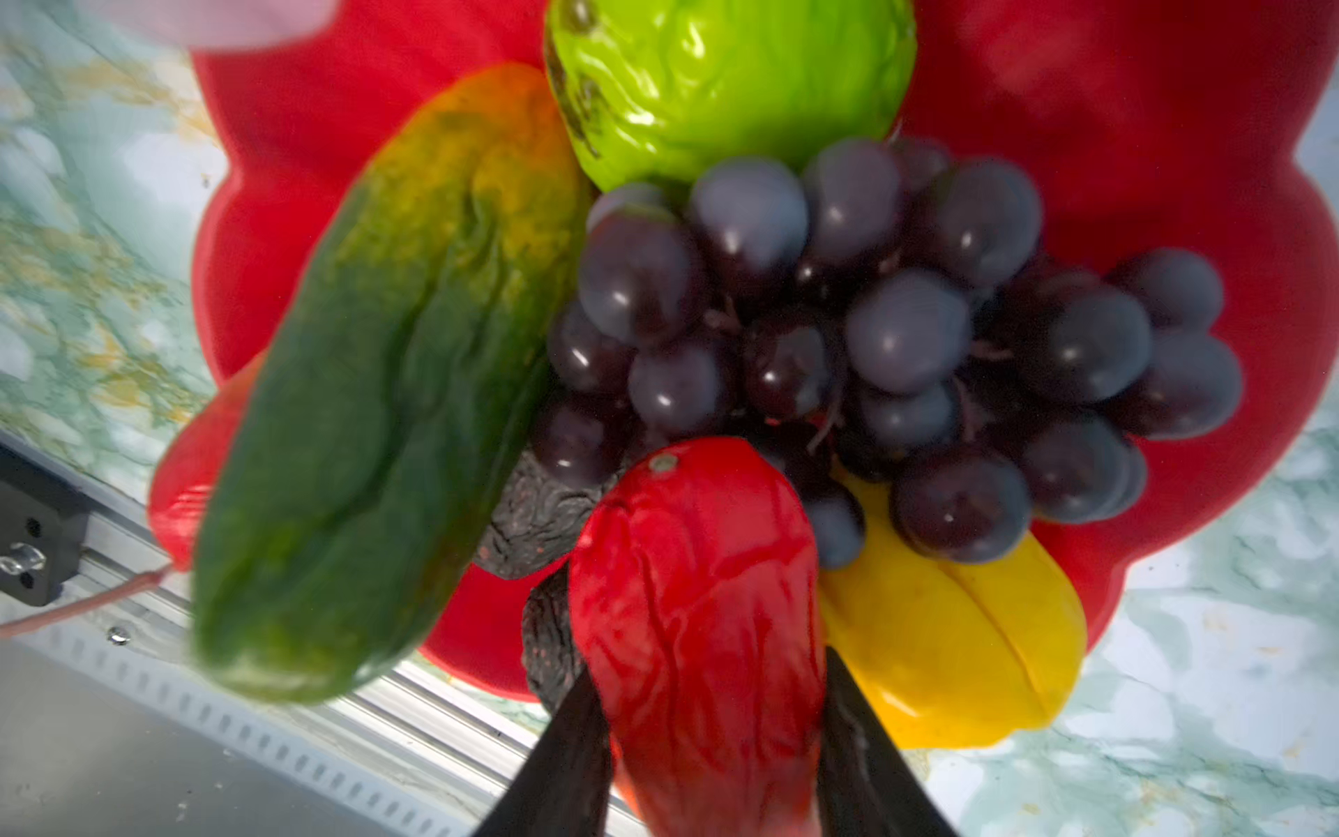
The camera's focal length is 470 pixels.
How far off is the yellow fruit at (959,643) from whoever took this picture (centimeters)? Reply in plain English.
Looking through the camera, the yellow fruit at (959,643) is about 9.6 cm away.

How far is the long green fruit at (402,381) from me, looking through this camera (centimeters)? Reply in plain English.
From where the picture was taken, the long green fruit at (402,381) is about 7.2 cm away.

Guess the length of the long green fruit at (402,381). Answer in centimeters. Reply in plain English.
In real life, the long green fruit at (402,381) is about 12.1 cm long.

